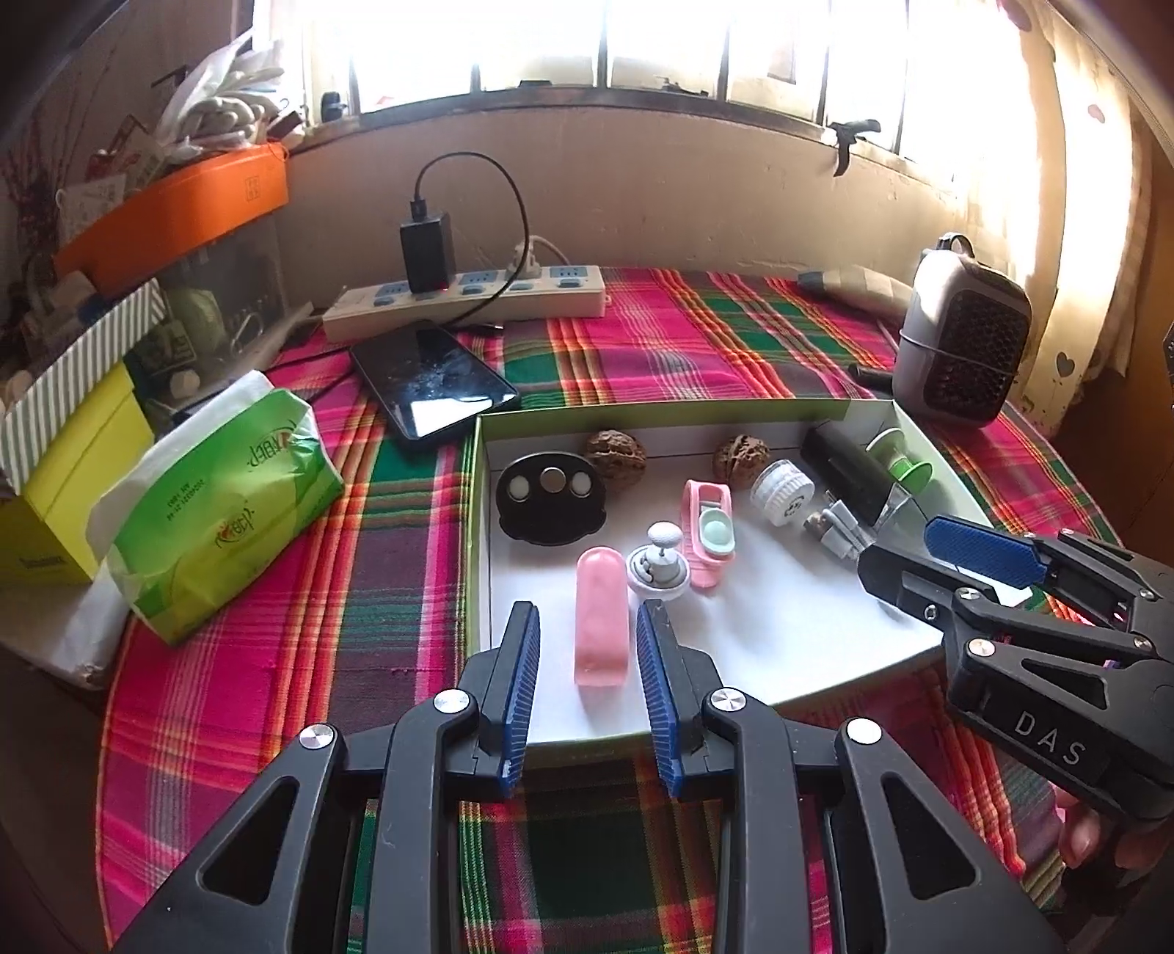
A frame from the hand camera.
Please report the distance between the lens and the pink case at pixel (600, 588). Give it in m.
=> 0.151m
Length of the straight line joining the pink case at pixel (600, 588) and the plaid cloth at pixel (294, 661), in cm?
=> 13.2cm
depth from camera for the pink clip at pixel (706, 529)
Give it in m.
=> 0.173m
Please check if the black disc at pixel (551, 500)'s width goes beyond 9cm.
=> Nope
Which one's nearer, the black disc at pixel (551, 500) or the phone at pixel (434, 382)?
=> The black disc
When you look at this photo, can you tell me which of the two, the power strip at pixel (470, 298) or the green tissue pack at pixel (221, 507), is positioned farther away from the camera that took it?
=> The power strip
